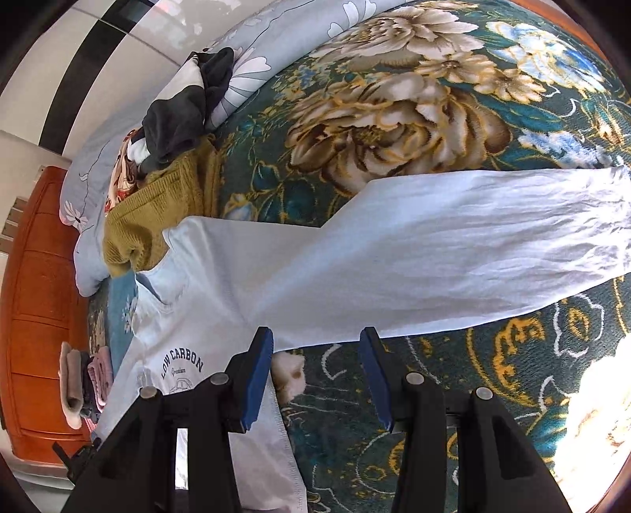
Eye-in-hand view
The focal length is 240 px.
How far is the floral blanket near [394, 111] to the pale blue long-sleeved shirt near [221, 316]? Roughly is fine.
27 cm
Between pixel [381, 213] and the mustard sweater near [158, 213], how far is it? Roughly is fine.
36 cm
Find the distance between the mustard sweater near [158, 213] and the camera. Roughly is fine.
33 cm
